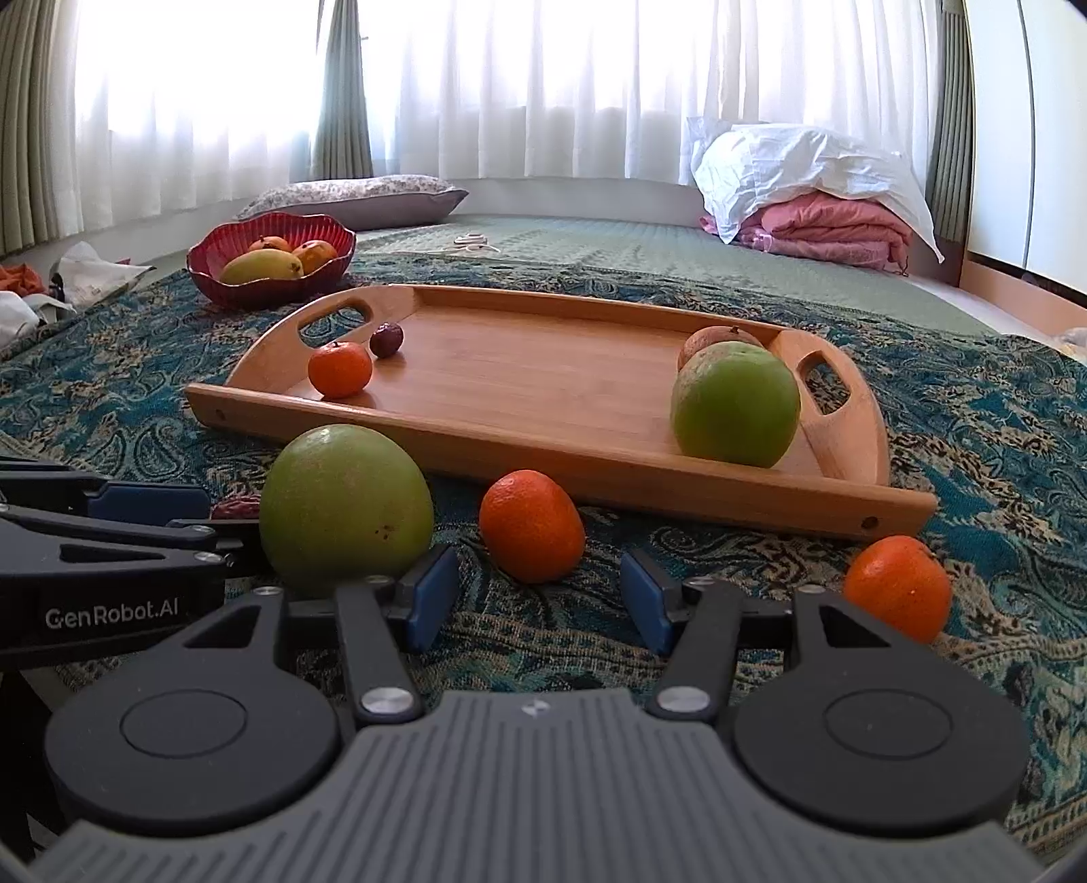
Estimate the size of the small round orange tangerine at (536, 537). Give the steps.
Actual span: about 3.8 cm
Edges: (505, 475), (557, 579)
Apparent span = sqrt((557 - 505)^2 + (579 - 475)^2) = 116 px
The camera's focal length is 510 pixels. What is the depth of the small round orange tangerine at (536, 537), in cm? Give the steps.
Distance from the camera = focal length * actual span / apparent span = 510 * 3.8 / 116 = 16.7 cm
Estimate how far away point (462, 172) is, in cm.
165.3
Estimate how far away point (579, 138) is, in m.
1.519
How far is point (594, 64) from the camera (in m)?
1.373
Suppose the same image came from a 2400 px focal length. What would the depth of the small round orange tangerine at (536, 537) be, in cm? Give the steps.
Distance from the camera = focal length * actual span / apparent span = 2400 * 3.8 / 116 = 78.6 cm
